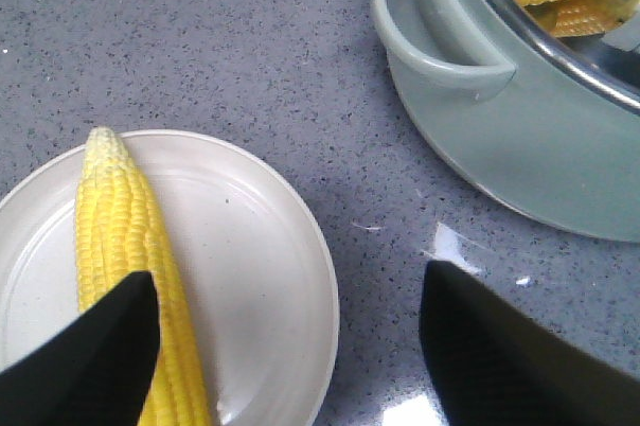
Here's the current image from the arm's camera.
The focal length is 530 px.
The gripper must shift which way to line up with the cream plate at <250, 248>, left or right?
Easy: left.
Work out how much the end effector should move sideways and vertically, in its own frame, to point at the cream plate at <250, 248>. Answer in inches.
Go 0.8 in left and 2.9 in down.
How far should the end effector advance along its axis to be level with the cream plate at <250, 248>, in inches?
Something like 6.0 in.
